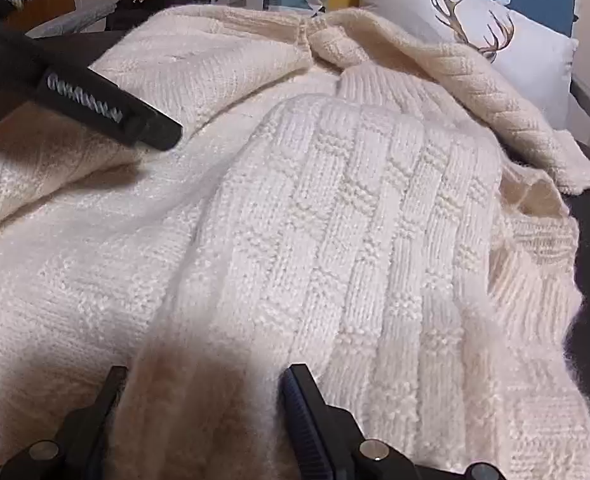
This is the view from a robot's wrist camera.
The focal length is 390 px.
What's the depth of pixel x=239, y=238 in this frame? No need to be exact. Close to 0.13 metres.
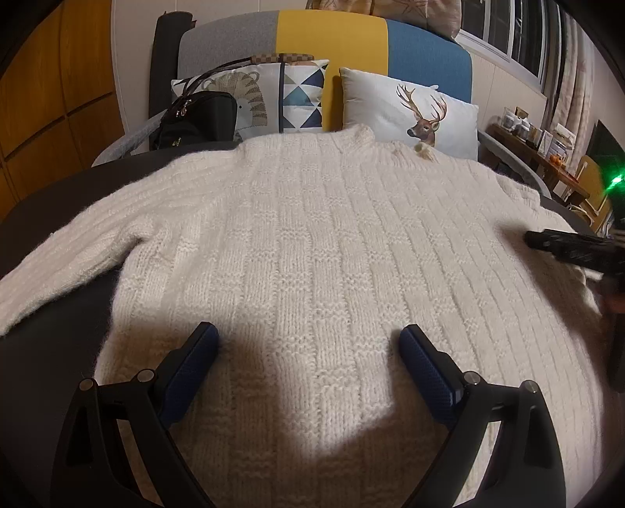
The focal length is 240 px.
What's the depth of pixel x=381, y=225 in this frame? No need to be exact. Close to 0.17 metres.
